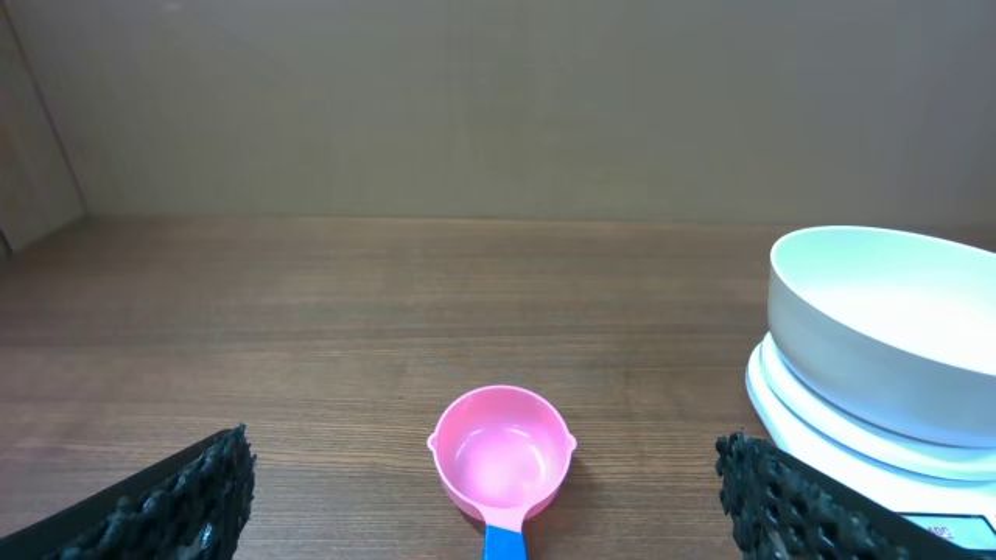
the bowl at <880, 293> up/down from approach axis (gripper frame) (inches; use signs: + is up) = -3.6
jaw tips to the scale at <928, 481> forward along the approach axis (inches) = 4.7
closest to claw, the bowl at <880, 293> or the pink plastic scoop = pink plastic scoop
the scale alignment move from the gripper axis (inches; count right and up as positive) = [8.9, -5.5]
